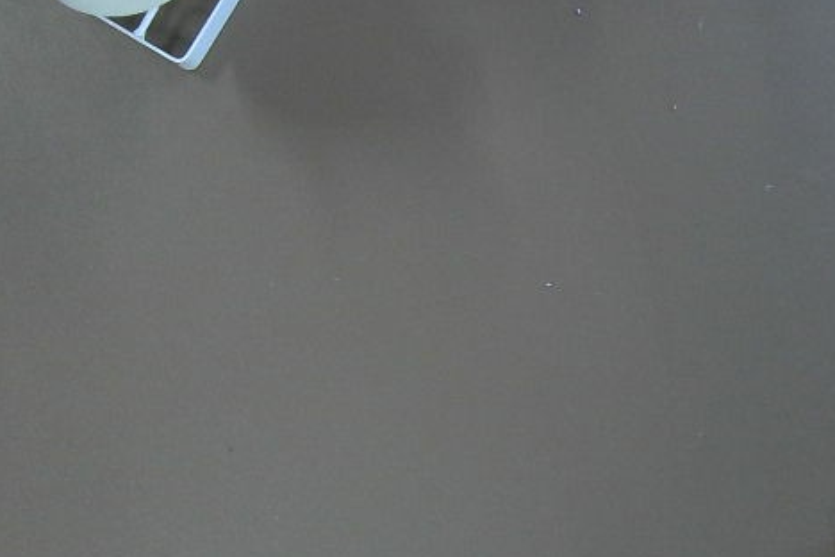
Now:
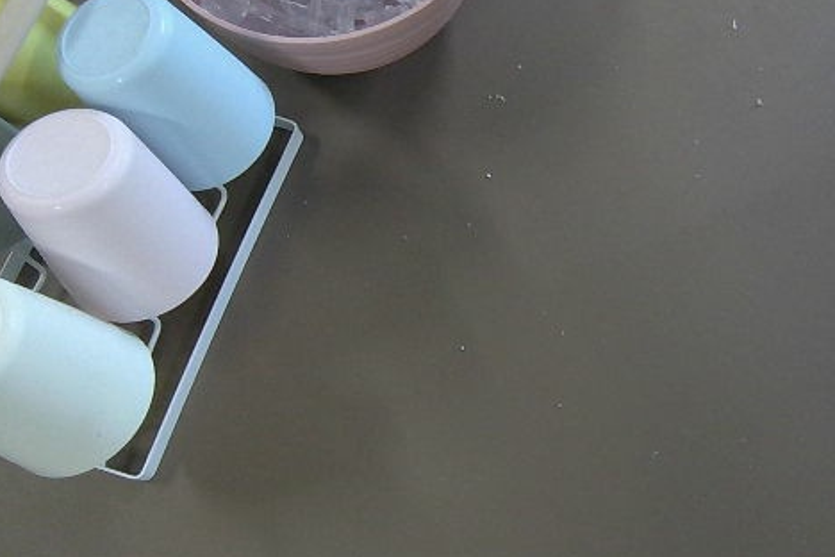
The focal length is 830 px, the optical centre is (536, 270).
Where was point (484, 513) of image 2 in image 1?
[562, 202]
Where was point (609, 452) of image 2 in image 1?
[718, 172]
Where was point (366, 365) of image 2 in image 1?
[464, 1]
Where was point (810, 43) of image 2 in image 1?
out of view
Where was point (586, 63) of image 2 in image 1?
out of view
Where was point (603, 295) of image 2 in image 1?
out of view
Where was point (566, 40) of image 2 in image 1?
out of view
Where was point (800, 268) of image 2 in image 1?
out of view
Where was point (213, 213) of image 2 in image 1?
out of view
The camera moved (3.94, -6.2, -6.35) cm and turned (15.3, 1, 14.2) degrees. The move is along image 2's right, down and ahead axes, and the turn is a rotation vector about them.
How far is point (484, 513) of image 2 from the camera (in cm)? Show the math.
Match in image 1: (562, 202)
Lens distortion: small
Without the rotation = (562, 202) rotated by (-15.3, -1, -14.2) degrees = (558, 421)
Parallax in y = 421 − 513 = -92 px
Pixels from centre = 421 − 270 = 151 px
Depth = (focal length × move down − pixels from centre × move ahead) / parallax = (830 × (-6.2) − 151 × (-6.35)) / (-92) = (-5146 − (-958.85)) / (-92) = -4187.15 / (-92) = 45.5 cm
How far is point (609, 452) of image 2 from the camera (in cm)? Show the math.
Match in image 1: (718, 172)
Lens distortion: small
Without the rotation = (718, 172) rotated by (-15.3, -1, -14.2) degrees = (700, 353)
Parallax in y = 353 − 452 = -99 px
Pixels from centre = 353 − 270 = 83 px
Depth = (focal length × move down − pixels from centre × move ahead) / parallax = (830 × (-6.2) − 83 × (-6.35)) / (-99) = (-5146 − (-527.05)) / (-99) = -4618.95 / (-99) = 46.7 cm
